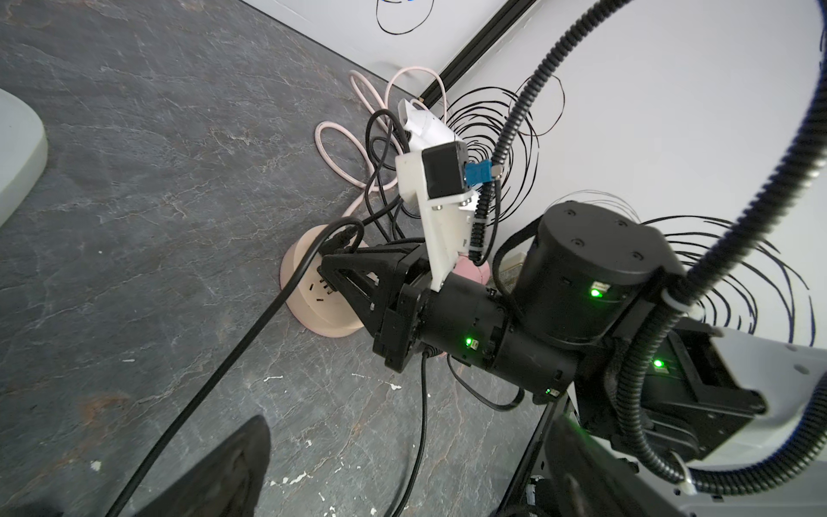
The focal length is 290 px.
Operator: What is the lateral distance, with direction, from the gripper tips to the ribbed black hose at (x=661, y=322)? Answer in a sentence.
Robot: With respect to the gripper tips, the lateral displacement of the ribbed black hose at (x=661, y=322) is 11.7 centimeters right.
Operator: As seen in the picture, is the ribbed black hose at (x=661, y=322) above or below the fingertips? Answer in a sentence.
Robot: The ribbed black hose at (x=661, y=322) appears above the fingertips in the picture.
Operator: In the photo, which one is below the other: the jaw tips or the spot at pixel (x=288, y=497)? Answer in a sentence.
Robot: In the photo, the spot at pixel (x=288, y=497) is below the jaw tips.
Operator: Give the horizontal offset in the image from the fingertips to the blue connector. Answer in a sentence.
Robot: In the left-right direction, the blue connector is displaced from the claw by 4.4 centimeters right.
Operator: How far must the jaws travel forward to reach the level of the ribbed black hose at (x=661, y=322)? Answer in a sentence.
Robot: The along-axis distance from the fingertips to the ribbed black hose at (x=661, y=322) works out to 4.6 centimeters.
